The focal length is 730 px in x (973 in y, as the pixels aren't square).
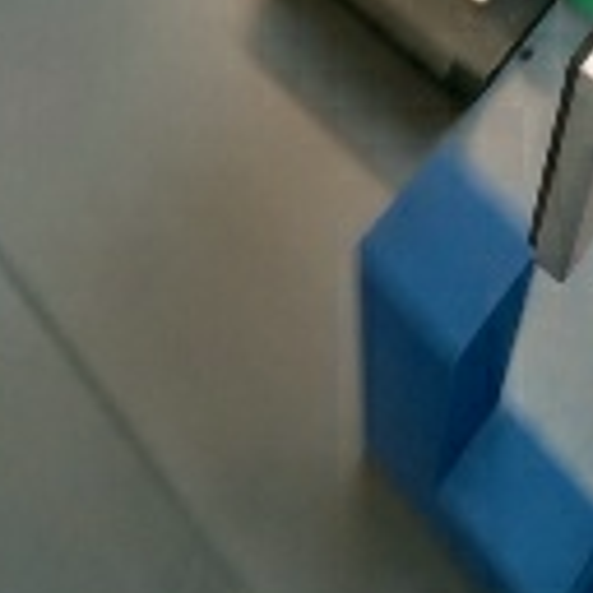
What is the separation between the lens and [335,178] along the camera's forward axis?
0.953 feet

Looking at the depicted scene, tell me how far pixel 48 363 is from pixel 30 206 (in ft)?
0.217

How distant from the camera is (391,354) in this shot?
0.583 ft

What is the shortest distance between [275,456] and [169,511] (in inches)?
1.48

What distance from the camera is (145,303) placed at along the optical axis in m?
0.279

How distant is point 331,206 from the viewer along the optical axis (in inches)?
11.25

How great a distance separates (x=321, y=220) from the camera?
0.284 meters

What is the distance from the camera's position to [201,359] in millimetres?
268

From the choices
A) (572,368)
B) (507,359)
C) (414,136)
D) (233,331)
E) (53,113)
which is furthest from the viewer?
(53,113)

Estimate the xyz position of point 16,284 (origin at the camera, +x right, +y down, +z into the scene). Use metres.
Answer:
(-0.107, -0.004, 0.288)

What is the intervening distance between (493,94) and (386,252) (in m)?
0.162

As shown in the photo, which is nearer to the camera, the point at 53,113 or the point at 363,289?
the point at 363,289

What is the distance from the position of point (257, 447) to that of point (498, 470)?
85 millimetres

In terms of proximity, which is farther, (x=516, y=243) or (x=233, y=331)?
(x=233, y=331)

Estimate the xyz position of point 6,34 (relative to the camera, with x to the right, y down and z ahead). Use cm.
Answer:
(-13.3, -9.1, 33.8)

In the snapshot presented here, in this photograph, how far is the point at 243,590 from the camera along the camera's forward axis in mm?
237

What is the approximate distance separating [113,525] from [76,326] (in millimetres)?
75

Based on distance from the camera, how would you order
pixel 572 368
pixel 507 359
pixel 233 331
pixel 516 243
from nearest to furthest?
pixel 516 243 → pixel 507 359 → pixel 572 368 → pixel 233 331

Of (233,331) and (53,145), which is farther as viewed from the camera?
(53,145)

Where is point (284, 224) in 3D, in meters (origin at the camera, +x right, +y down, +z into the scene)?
(-0.004, -0.022, 0.285)

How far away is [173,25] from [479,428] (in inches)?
8.04

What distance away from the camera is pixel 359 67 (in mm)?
310

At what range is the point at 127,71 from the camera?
0.322 metres
